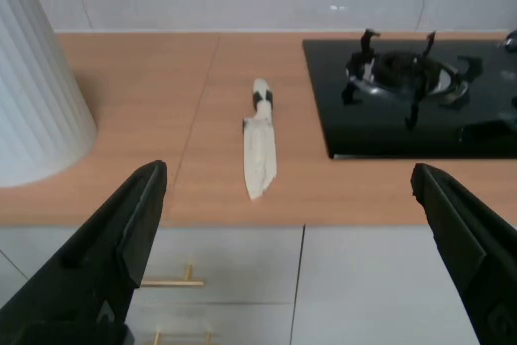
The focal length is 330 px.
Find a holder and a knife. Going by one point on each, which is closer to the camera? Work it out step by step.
Holder: pixel (9, 95), depth: about 33.1 cm
Knife: pixel (260, 150), depth: about 41.0 cm
Comparison: 33.1 < 41.0
Closer to the camera: holder
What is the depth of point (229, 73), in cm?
58.7
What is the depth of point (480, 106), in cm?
51.6
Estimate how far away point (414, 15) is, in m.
0.76
